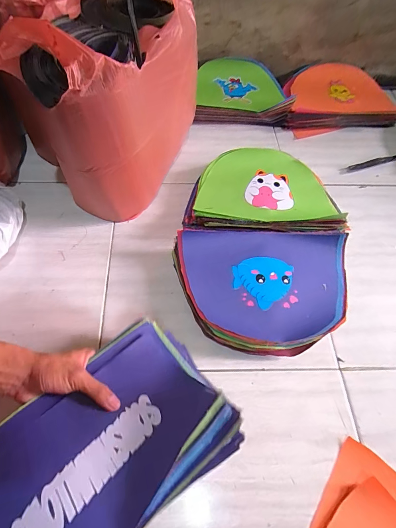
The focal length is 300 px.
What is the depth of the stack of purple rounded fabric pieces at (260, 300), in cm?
53.9
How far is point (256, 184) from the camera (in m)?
0.62
